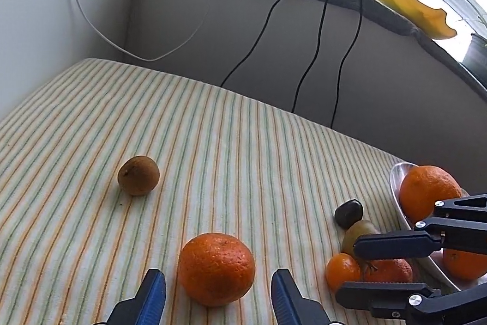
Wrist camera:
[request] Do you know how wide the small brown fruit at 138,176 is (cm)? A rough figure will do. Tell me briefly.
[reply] The breadth of the small brown fruit at 138,176 is about 3 cm.
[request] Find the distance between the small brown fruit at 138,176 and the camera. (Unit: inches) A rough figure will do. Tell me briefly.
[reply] The range from the camera to the small brown fruit at 138,176 is 7 in.
